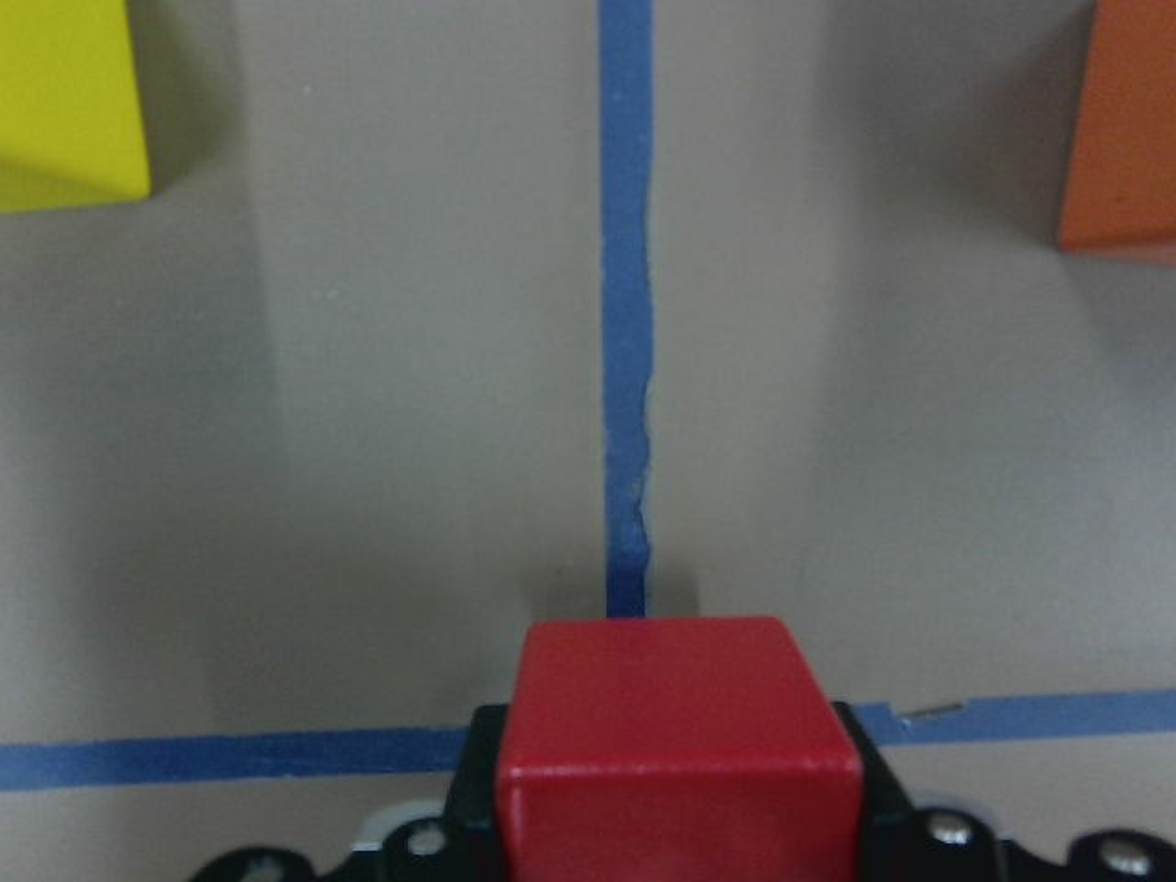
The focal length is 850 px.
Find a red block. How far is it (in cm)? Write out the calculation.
Location: (680, 752)
Endpoints: (502, 749), (853, 749)
Apparent size = 853 − 502 = 351 px
Actual size ≈ 5.0 cm
Distance = focal length × actual size ÷ apparent size = 850 × 5.0 ÷ 351 = 12.1 cm
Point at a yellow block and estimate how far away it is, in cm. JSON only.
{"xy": [70, 120], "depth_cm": 12.5}
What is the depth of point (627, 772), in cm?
11.8
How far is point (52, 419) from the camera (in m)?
0.160
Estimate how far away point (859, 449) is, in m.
0.168
